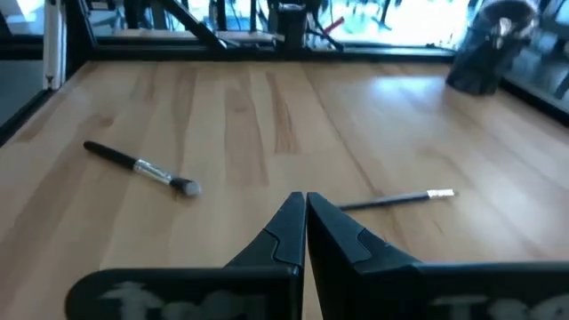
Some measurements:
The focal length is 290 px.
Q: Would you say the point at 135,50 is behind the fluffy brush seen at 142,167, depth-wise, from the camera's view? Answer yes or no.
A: yes
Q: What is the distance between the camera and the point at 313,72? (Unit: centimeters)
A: 51.3 cm from the camera.
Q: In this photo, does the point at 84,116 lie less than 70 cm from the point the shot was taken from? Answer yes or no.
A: yes
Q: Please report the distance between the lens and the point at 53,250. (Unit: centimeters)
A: Roughly 21.2 cm.
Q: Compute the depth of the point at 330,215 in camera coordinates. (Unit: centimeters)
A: Maybe 8.3 cm.
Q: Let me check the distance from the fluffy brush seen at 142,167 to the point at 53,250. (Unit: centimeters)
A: Around 9.5 cm.
